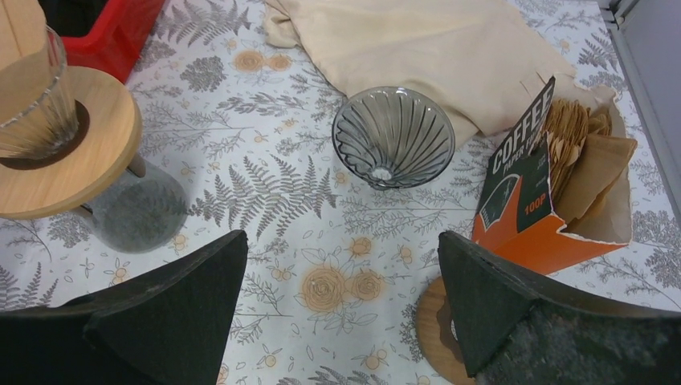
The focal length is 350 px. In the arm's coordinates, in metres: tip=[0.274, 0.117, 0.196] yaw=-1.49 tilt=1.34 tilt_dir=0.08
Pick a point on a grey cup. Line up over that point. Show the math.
Grey cup: pixel (137, 212)
Going straight down, the gripper lands at: (342, 309)
Gap right in the image ≈ -0.183 m
Gap up in the image ≈ 0.076 m
Image right, in the arm's axes = (cos(yaw), sin(yaw)) = (cos(-1.49), sin(-1.49)) = (0.081, -0.997)
Image up, in the arm's axes = (-sin(yaw), cos(yaw)) = (0.997, 0.081)
Move = gap right * image right + gap up * image up = -0.183 * (0.081, -0.997) + 0.076 * (0.997, 0.081) = (0.061, 0.189) m
Goal = tip + move = (0.274, 0.117) + (0.061, 0.189) = (0.335, 0.306) m
Distance to move = sqrt(0.061^2 + 0.189^2) = 0.199 m
Lined up before the move (within 0.02 m)? 0.199 >= 0.02, so no
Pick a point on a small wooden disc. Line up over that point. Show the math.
Small wooden disc: pixel (434, 329)
Going straight down, the gripper lands at: (342, 309)
Gap right in the image ≈ 0.078 m
Gap up in the image ≈ -0.020 m
Image right, in the arm's axes = (cos(yaw), sin(yaw)) = (cos(-1.49), sin(-1.49)) = (0.081, -0.997)
Image up, in the arm's axes = (-sin(yaw), cos(yaw)) = (0.997, 0.081)
Move = gap right * image right + gap up * image up = 0.078 * (0.081, -0.997) + (-0.020) * (0.997, 0.081) = (-0.014, -0.079) m
Goal = tip + move = (0.274, 0.117) + (-0.014, -0.079) = (0.260, 0.038) m
Distance to move = sqrt((-0.014)^2 + (-0.079)^2) = 0.080 m
Lined up before the move (within 0.02 m)? 0.080 >= 0.02, so no
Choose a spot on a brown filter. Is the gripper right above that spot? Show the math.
Brown filter: pixel (28, 89)
Going straight down, the gripper lands at: (342, 309)
Gap right in the image ≈ -0.157 m
Gap up in the image ≈ 0.076 m
Image right, in the arm's axes = (cos(yaw), sin(yaw)) = (cos(-1.49), sin(-1.49)) = (0.081, -0.997)
Image up, in the arm's axes = (-sin(yaw), cos(yaw)) = (0.997, 0.081)
Move = gap right * image right + gap up * image up = -0.157 * (0.081, -0.997) + 0.076 * (0.997, 0.081) = (0.063, 0.163) m
Goal = tip + move = (0.274, 0.117) + (0.063, 0.163) = (0.337, 0.280) m
Distance to move = sqrt(0.063^2 + 0.163^2) = 0.175 m
Lined up (within 0.02 m)? 0.175 >= 0.02, so no
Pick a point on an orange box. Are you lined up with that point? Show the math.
Orange box: pixel (523, 208)
Going straight down, the gripper lands at: (342, 309)
Gap right in the image ≈ 0.135 m
Gap up in the image ≈ 0.056 m
Image right, in the arm's axes = (cos(yaw), sin(yaw)) = (cos(-1.49), sin(-1.49)) = (0.081, -0.997)
Image up, in the arm's axes = (-sin(yaw), cos(yaw)) = (0.997, 0.081)
Move = gap right * image right + gap up * image up = 0.135 * (0.081, -0.997) + 0.056 * (0.997, 0.081) = (0.067, -0.130) m
Goal = tip + move = (0.274, 0.117) + (0.067, -0.130) = (0.341, -0.013) m
Distance to move = sqrt(0.067^2 + (-0.130)^2) = 0.146 m
Lined up (within 0.02 m)? 0.146 >= 0.02, so no
